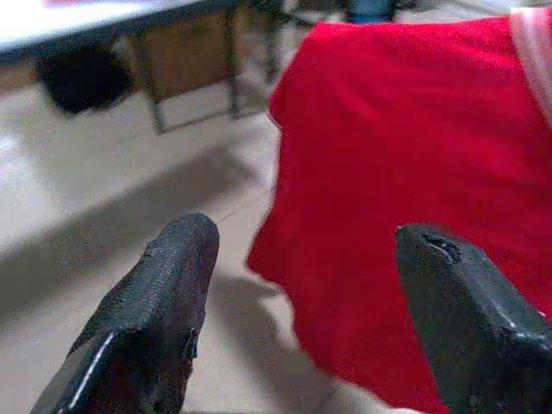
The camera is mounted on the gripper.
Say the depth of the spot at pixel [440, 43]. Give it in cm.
about 24.7 cm
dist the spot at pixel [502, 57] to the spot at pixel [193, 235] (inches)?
about 9.3 in
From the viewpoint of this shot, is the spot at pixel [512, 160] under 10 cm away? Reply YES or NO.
NO
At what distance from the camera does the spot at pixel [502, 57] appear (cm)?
about 22.1 cm
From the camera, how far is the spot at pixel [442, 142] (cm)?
about 25.1 cm
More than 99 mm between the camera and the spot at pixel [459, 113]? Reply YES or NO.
YES
